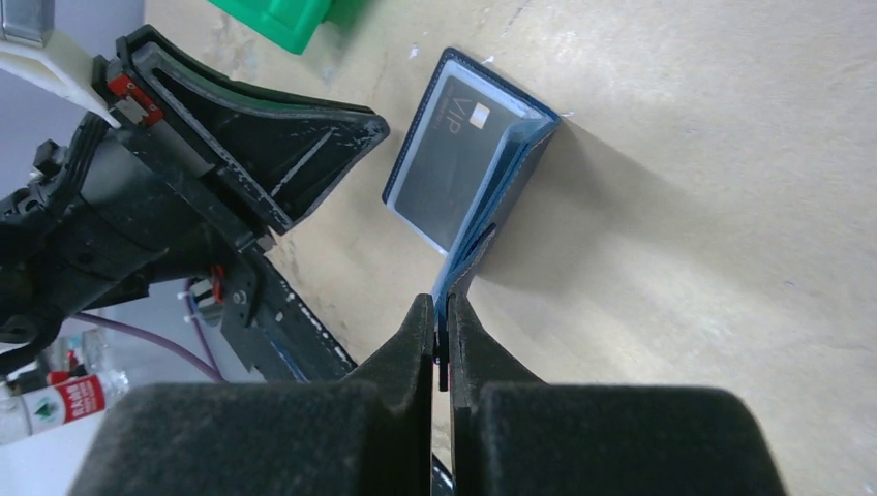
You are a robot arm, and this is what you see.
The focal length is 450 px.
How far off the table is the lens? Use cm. It's 21.2 cm up.
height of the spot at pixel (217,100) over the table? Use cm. Its height is 11.6 cm.
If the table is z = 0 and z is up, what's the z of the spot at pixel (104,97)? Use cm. It's 15.4 cm up.
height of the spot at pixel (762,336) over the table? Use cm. It's 0.0 cm up.
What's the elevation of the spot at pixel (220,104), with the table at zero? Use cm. Its height is 11.4 cm.
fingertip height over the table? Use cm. I'd estimate 10.1 cm.
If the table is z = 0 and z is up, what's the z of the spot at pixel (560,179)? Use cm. Its height is 0.0 cm.
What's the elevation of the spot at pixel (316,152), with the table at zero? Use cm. It's 6.4 cm up.
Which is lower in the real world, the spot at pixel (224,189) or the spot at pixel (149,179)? It's the spot at pixel (224,189).
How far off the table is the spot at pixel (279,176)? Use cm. It's 8.3 cm up.
